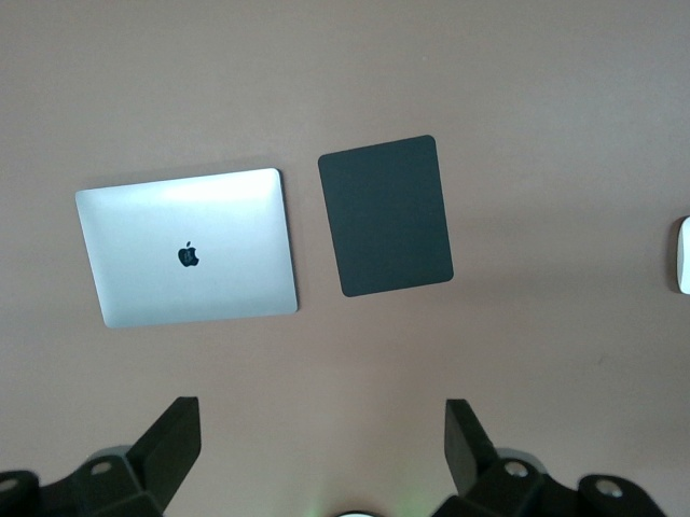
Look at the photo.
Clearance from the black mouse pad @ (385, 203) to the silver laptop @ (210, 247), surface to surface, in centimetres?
5

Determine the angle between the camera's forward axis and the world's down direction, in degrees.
11

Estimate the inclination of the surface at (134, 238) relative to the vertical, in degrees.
89

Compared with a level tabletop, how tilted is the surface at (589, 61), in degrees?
0

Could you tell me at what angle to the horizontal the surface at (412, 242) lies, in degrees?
1

